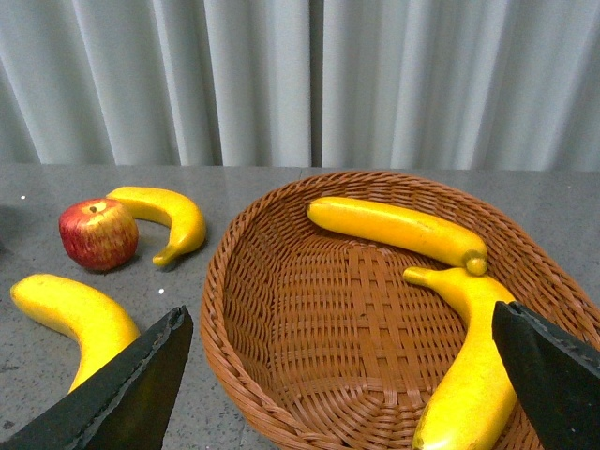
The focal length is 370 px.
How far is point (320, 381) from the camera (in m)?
0.256
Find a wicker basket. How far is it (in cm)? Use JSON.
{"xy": [332, 352], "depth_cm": 27.9}
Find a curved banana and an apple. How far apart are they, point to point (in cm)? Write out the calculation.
Curved banana: at (424, 233), depth ≈ 35.3 cm
Apple: at (97, 227), depth ≈ 36.1 cm
Offset in the image plane ≈ 31.5 cm
Depth offset = 36.1 - 35.3 = 0.8 cm
Distance = √(offset in the image plane² + depth offset²) = √(31.5² + 0.8²) = 31.5 cm
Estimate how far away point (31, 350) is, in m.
0.298
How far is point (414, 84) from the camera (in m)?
0.583
